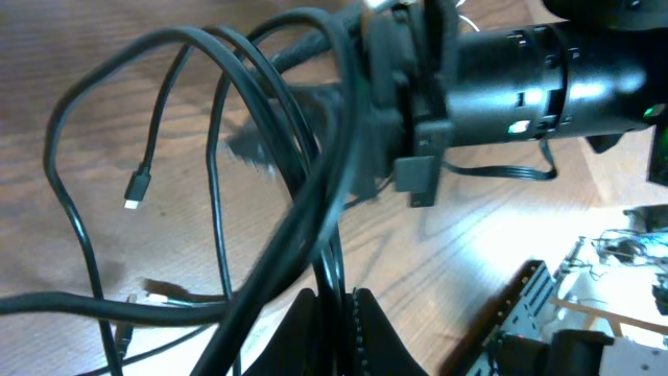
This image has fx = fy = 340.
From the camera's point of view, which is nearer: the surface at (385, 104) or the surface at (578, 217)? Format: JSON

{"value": "surface at (385, 104)"}

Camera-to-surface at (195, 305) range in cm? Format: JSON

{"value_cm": 29.3}

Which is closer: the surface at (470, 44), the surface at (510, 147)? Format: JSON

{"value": "surface at (470, 44)"}

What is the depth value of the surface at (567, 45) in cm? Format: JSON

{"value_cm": 14.2}

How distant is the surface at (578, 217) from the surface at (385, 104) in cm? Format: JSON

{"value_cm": 77.4}

